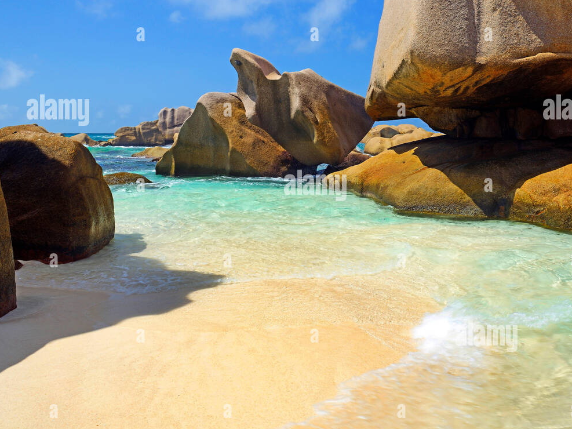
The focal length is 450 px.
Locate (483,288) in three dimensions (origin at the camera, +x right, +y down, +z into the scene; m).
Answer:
(1.52, 0.58, 3.43)

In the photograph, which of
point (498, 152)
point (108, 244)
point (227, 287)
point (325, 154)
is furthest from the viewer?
point (325, 154)

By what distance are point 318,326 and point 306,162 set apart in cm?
1165

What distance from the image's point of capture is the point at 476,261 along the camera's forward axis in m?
4.13

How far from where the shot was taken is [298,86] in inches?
509

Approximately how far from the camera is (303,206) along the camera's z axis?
8.21 metres

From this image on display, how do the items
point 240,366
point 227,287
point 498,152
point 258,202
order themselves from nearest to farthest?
point 240,366
point 227,287
point 498,152
point 258,202

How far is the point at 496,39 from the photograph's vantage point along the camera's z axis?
5818mm

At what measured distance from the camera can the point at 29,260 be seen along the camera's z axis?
441 centimetres

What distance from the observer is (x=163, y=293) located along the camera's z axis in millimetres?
3543

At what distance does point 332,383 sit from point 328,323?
29.2 inches

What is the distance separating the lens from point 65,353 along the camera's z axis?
230 cm

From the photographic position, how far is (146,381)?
6.66 ft

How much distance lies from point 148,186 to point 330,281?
896 centimetres

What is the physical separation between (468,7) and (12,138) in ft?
18.4

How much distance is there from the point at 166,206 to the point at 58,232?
387cm

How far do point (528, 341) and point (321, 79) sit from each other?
11700 mm

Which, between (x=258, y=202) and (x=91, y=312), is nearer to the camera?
(x=91, y=312)

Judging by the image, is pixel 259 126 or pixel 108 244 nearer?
pixel 108 244

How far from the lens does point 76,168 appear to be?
456cm

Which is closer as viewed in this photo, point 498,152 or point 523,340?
point 523,340

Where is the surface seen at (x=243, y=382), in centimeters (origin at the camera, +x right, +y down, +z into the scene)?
(-19, 75, 205)

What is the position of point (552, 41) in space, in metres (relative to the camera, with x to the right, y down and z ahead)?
(3.52, -2.28, 5.78)
